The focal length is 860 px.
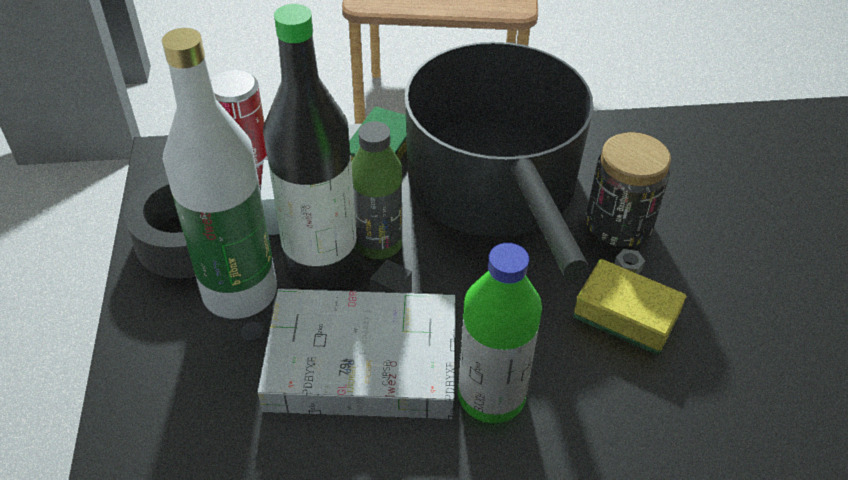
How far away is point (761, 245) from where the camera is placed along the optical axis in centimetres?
92.7

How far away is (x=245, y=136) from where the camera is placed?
0.74 meters

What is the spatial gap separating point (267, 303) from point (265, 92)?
167.3 cm

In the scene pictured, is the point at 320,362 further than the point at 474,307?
Yes

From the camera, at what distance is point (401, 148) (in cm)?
100.3

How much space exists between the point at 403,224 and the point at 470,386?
24.9 centimetres

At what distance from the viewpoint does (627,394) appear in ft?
2.62

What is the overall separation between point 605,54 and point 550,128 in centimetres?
165.9

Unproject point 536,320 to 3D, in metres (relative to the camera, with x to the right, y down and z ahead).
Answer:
(0.090, 0.064, 0.688)

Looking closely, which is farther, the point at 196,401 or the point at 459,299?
the point at 459,299

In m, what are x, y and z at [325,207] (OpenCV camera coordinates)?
(-0.091, -0.030, 0.792)

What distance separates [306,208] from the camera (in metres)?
0.79

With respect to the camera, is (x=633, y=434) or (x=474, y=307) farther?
(x=633, y=434)

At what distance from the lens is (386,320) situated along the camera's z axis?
0.81 m

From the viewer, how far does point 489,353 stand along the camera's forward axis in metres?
0.70

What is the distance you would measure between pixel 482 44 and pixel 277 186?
32.8 centimetres

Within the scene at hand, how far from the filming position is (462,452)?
755 mm
